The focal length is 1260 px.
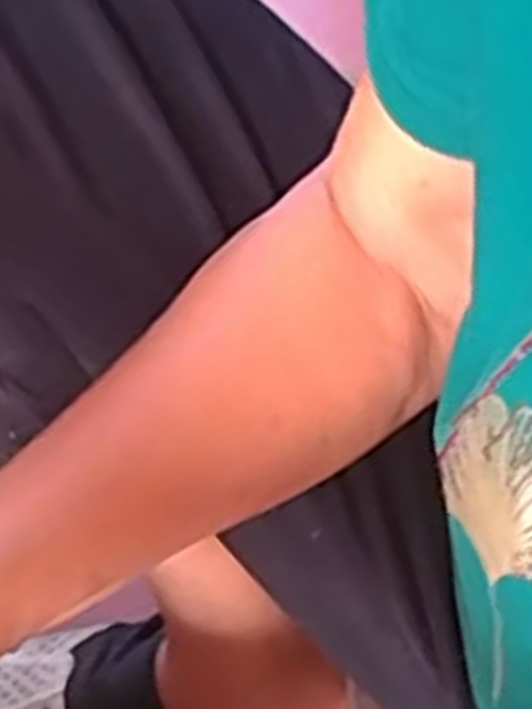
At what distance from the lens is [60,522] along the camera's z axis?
0.34 meters

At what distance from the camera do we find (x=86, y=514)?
348 millimetres

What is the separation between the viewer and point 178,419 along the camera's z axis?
0.36 meters

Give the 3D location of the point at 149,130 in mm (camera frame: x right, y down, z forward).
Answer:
(-36, -68, 400)

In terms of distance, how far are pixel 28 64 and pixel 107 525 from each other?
141 mm

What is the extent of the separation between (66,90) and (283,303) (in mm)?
92

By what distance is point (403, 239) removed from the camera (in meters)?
0.37

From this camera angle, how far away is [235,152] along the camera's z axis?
0.41 metres

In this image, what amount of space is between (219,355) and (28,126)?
0.09 m

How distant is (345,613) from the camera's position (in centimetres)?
45.1

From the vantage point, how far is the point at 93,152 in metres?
0.39

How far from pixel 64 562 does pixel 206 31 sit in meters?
0.18

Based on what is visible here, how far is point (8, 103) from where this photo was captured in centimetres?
38.4

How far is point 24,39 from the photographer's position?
0.39 m

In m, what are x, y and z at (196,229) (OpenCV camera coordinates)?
(-0.022, -0.039, 0.405)

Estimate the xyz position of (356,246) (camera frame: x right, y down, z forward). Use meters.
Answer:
(0.027, -0.031, 0.382)
